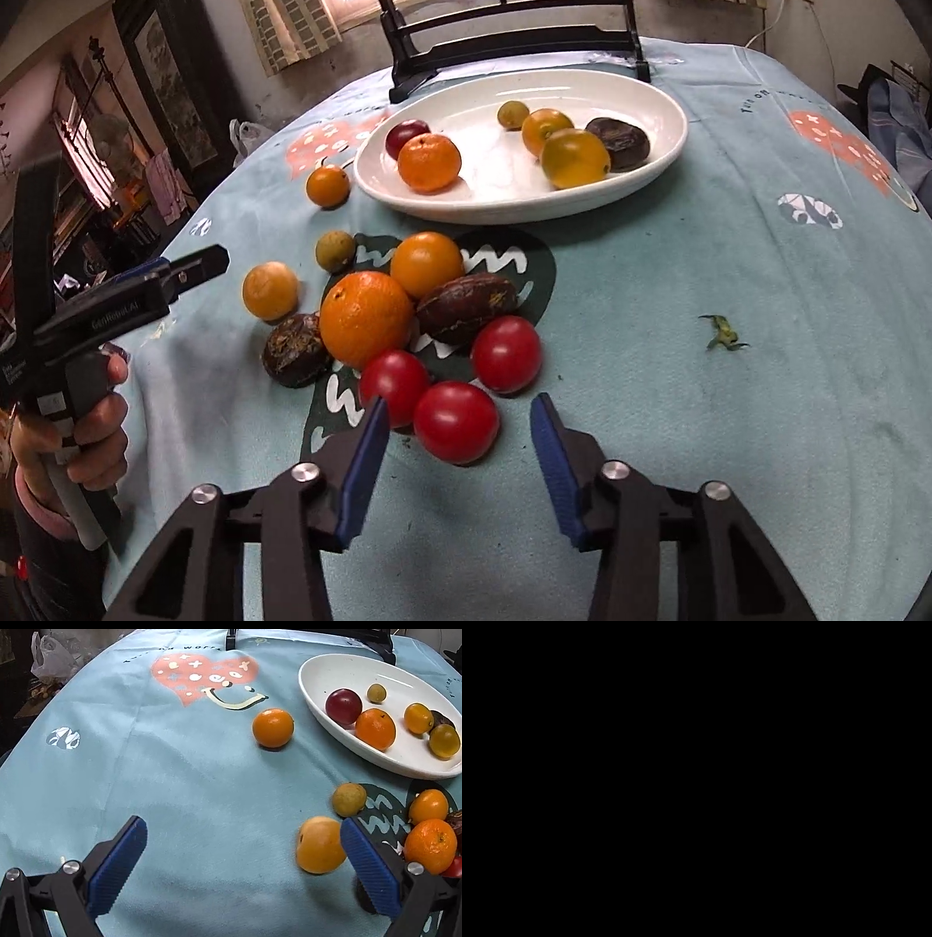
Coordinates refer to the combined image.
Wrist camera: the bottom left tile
Q1. Can I get the width of the lone orange at pixel <273, 728>?
1. 1.0cm 2. 3.9cm 3. 2.0cm 4. 0.5cm
A1. 2.

Q2. So how far away from us is the yellow-orange fruit at pixel <319, 845> in this picture?
1. 13.1cm 2. 21.1cm
A2. 1.

Q3. Taking depth into account, what's the distance between the lone orange at pixel <273, 728> and the yellow-orange fruit at pixel <319, 845>?
1. 23.0cm 2. 5.8cm 3. 11.5cm 4. 45.9cm
A3. 3.

Q4. What's the distance to the lone orange at pixel <273, 728> from the camera position?
1. 21.5cm 2. 33.1cm 3. 14.0cm 4. 9.1cm
A4. 1.

